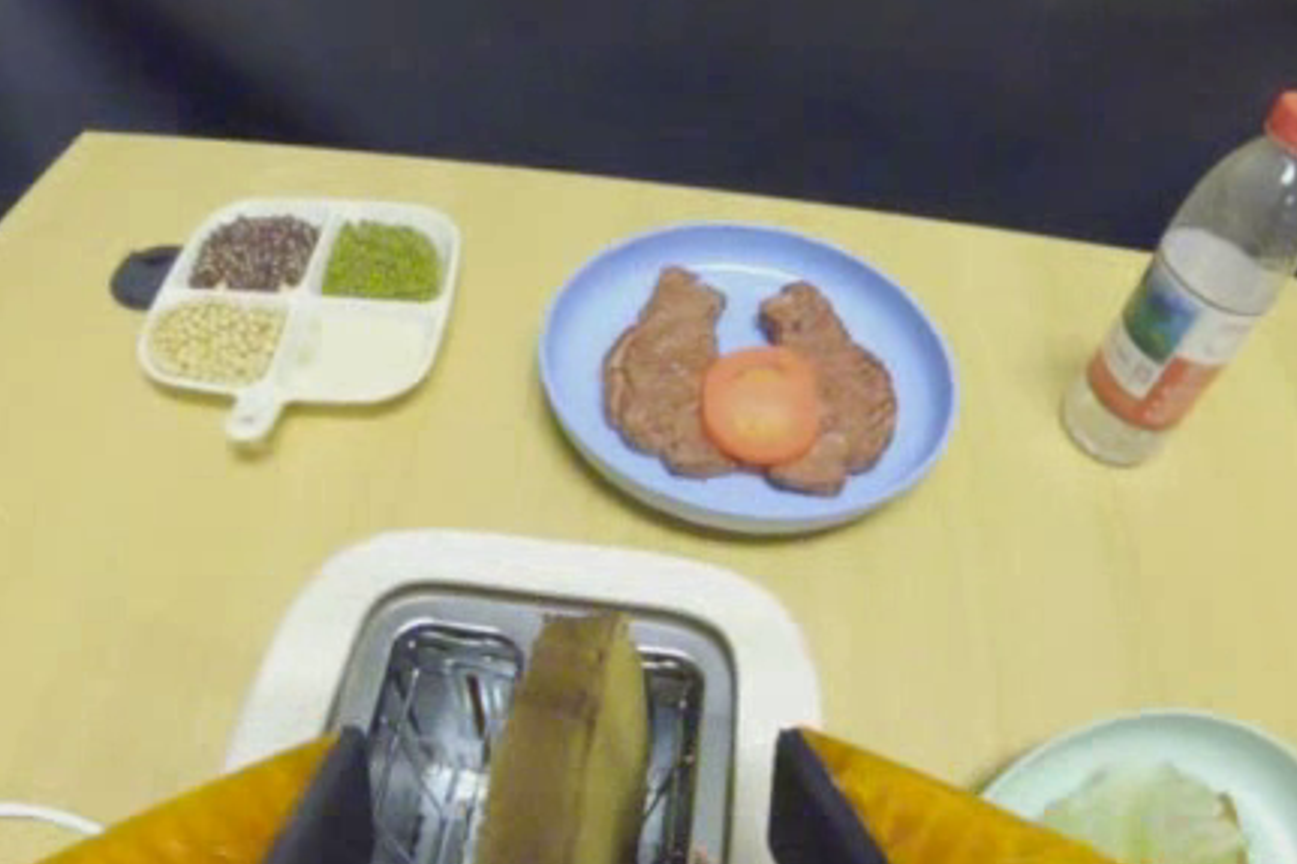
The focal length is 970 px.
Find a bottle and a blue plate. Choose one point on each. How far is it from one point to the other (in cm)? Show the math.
Bottle: at (1238, 239), depth ≈ 35.2 cm
Blue plate: at (744, 260), depth ≈ 53.8 cm
Gap across the image ≈ 19.6 cm
Depth gap = 53.8 - 35.2 = 18.6 cm
Distance = sqrt(gap across the image^2 + depth gap^2) = sqrt(19.6^2 + 18.6^2) = 27.0 cm
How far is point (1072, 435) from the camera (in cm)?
46.8
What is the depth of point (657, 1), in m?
0.643
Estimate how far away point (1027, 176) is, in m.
0.713
